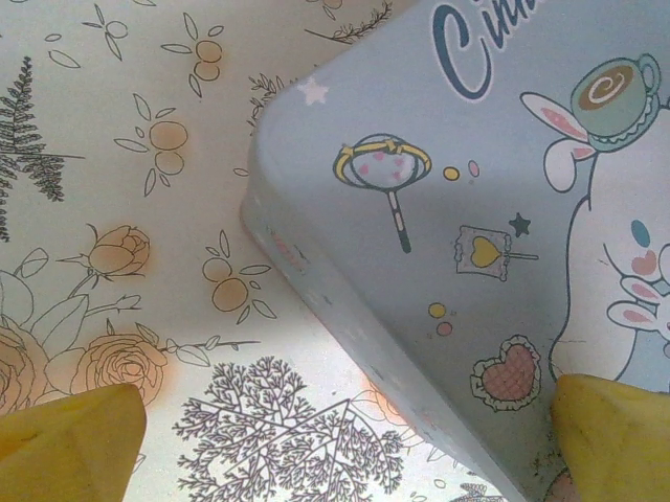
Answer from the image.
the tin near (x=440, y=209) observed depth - 88mm
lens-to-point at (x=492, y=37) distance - 97mm
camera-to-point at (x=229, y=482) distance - 139mm
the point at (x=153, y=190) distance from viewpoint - 143mm
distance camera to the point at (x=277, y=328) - 150mm
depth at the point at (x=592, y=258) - 98mm
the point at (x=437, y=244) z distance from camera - 87mm
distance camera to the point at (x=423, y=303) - 86mm
